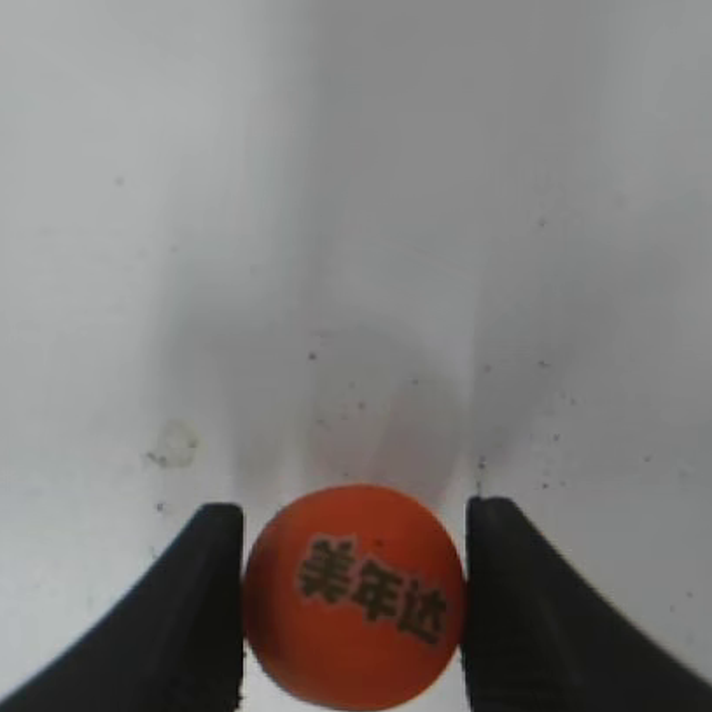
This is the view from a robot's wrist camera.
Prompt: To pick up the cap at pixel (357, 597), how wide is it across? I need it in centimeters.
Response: 2.8 centimeters

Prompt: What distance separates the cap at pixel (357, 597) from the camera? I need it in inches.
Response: 4.1 inches

